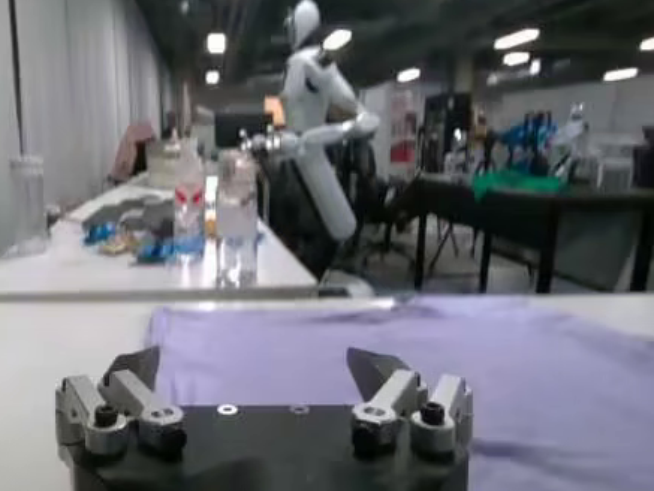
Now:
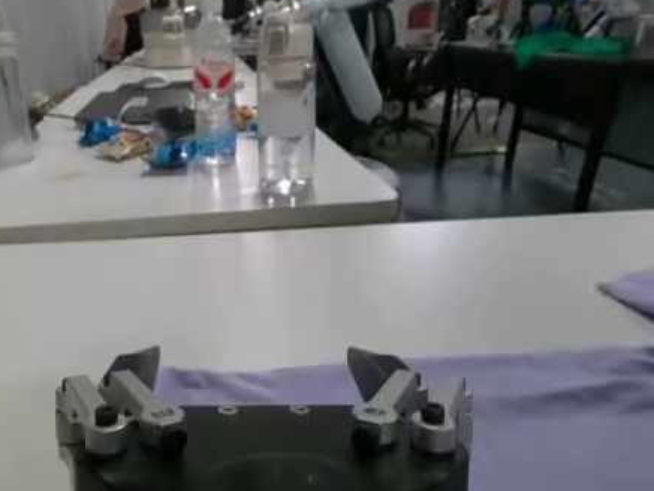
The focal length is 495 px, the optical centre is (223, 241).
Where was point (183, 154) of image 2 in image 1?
[163, 251]
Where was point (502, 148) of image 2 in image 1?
[476, 271]
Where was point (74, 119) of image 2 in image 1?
[81, 223]
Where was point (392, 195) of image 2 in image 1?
[314, 281]
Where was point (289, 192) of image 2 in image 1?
[236, 279]
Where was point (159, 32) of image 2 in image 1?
[161, 158]
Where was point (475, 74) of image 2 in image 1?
[442, 202]
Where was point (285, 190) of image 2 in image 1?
[233, 278]
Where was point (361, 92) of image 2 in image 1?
[336, 213]
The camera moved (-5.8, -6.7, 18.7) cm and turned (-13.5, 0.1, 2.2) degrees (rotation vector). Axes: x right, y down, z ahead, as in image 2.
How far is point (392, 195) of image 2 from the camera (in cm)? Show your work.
Same point in image 1: (314, 281)
Lens distortion: small
Without the rotation = (314, 281) rotated by (13.5, -0.1, -2.2) degrees = (313, 160)
Disparity in x = 313 - 392 = -79 px
Pixels from centre = 313 - 223 = 90 px
Depth = (focal length · move right - pixels from centre · move ahead) / disparity = (495 · (-5.8) - 90 · 18.7) / (-79) = (-2871 - 1683) / (-79) = -4554 / (-79) = 57.6 cm
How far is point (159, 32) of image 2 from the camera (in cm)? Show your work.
Same point in image 1: (161, 158)
Lens distortion: small
Without the rotation = (161, 158) rotated by (13.5, -0.1, -2.2) degrees = (150, 33)
Disparity in x = 150 - 159 = -9 px, too small to triangulate
Estimated depth ≈ 193.8 cm
